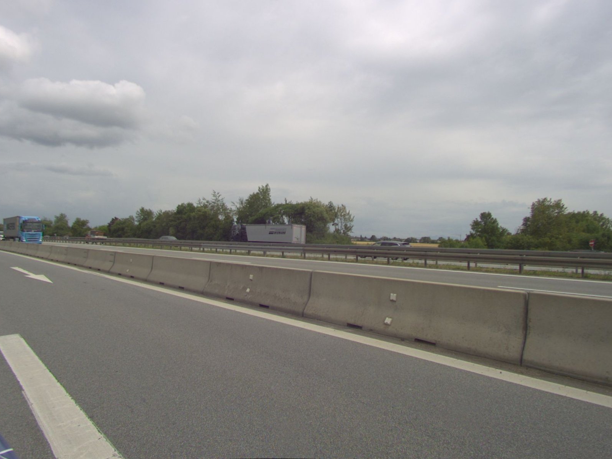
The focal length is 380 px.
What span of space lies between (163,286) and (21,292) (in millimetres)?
3524

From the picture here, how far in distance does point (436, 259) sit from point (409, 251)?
1.48 m

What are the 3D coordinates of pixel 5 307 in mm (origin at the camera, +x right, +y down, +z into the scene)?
(-6074, 1538, 7275)

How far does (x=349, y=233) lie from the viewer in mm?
71253

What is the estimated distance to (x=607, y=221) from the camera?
80337 millimetres

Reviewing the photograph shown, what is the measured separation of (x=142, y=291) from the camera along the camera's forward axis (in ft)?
32.4

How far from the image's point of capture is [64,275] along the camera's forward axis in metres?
13.7

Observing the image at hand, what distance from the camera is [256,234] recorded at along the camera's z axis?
53245mm

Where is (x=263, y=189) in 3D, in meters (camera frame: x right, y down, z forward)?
(-8.52, -7.60, 74.87)

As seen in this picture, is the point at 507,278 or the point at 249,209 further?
the point at 249,209

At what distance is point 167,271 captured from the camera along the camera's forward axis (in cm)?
1113

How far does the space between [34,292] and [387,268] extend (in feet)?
45.6

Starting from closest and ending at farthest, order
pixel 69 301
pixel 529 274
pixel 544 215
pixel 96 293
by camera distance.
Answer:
pixel 69 301 → pixel 96 293 → pixel 529 274 → pixel 544 215

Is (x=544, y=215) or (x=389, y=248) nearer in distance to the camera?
(x=389, y=248)

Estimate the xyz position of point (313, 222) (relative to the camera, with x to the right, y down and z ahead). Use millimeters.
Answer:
(1103, -1045, 61580)

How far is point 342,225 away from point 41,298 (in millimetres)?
60798

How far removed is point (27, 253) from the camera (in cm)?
2554

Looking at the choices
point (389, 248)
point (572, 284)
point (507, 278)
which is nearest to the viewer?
point (572, 284)

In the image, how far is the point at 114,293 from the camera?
30.8ft

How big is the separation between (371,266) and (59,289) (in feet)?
45.3

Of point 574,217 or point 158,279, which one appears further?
point 574,217

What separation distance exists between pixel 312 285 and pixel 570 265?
40.3 feet

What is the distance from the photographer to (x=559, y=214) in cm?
6188
